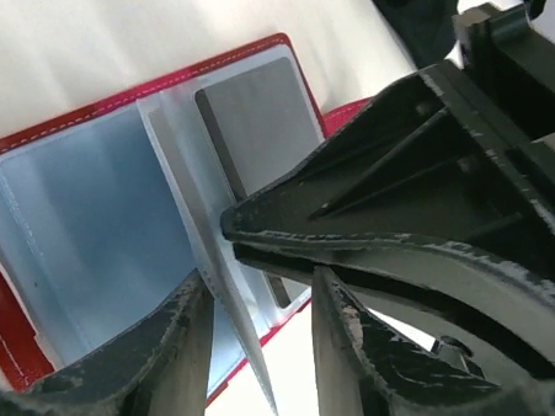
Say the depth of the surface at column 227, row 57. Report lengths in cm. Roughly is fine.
~20 cm

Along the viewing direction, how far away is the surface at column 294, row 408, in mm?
~213 mm

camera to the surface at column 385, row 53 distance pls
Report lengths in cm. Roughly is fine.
~29 cm

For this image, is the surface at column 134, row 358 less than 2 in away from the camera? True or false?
false

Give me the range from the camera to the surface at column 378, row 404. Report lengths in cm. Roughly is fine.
~6 cm

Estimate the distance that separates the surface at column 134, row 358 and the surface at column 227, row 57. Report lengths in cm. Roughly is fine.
~14 cm

